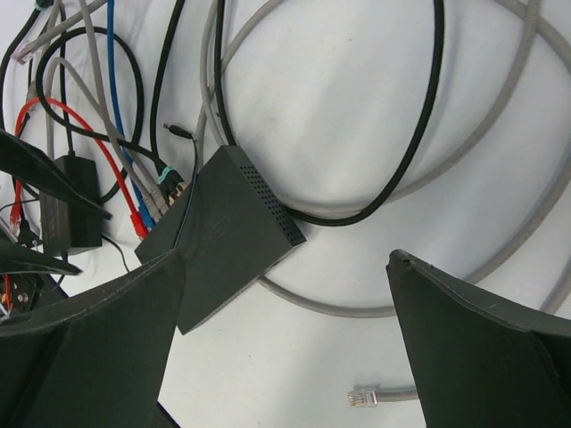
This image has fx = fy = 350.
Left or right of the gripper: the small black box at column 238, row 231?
left
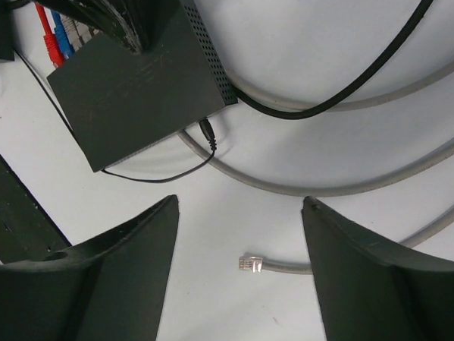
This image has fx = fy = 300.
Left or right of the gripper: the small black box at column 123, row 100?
left
